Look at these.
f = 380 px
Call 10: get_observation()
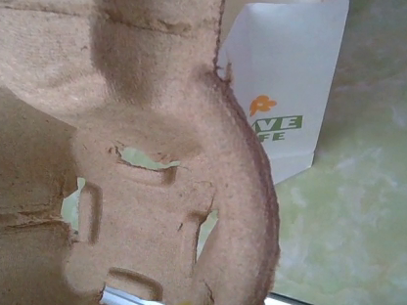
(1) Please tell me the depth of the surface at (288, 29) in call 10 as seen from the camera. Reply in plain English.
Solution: Depth: 22.4 cm.
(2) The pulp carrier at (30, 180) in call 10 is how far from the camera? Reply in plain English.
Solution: Estimated at 11.6 cm.
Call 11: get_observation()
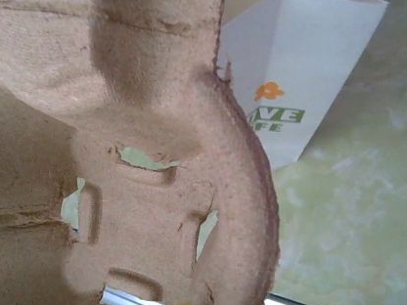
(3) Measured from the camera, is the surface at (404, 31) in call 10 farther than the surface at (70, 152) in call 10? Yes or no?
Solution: yes
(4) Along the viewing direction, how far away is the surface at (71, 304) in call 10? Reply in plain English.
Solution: It's about 12.6 cm away.
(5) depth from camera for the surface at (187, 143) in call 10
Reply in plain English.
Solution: Close to 9.3 cm.
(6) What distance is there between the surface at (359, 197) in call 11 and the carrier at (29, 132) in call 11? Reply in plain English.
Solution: Somewhere around 37.5 cm.
